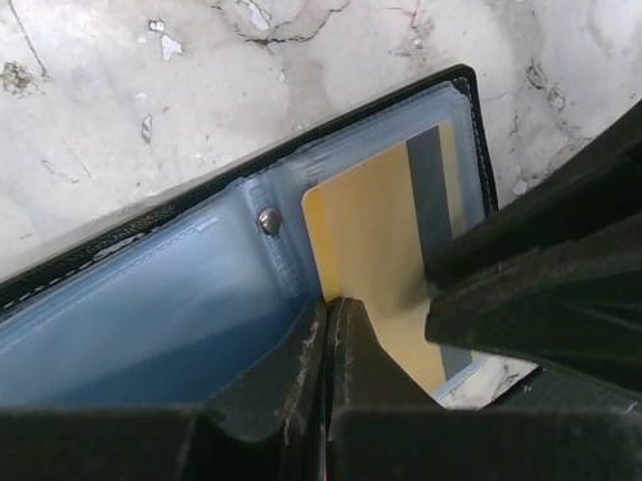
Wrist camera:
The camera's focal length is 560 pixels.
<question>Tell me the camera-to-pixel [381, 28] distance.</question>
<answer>Close to 153mm.</answer>
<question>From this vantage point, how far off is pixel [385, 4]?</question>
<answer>It's roughly 153mm from the lens.</answer>
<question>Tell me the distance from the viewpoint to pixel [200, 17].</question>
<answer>Roughly 124mm.</answer>
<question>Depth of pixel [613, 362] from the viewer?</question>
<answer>135mm or so.</answer>
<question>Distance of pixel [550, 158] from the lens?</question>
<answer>Roughly 213mm from the viewpoint.</answer>
